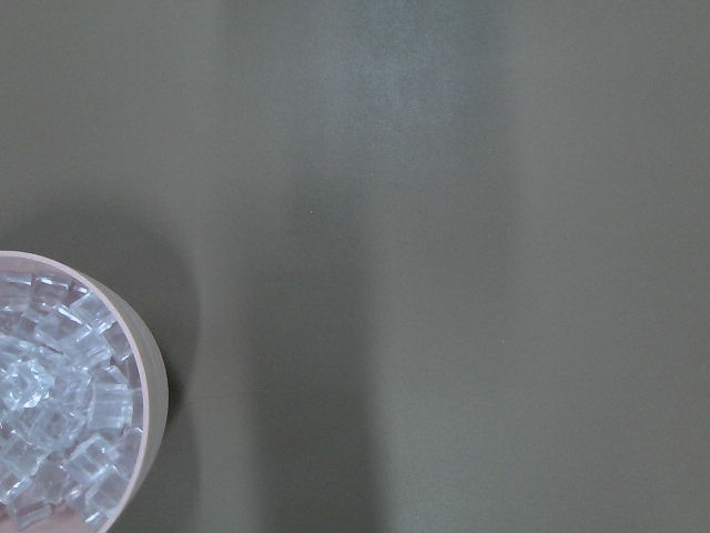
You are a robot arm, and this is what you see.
Between the point at (17, 284) and the point at (111, 190), the one that lies farther from the camera is the point at (111, 190).
Measured point to point, the point at (95, 103) and the point at (181, 191) are 11 cm apart.
In camera coordinates, the point at (175, 174) has a depth of 41 cm.
The point at (181, 191) sits 41 cm from the camera.
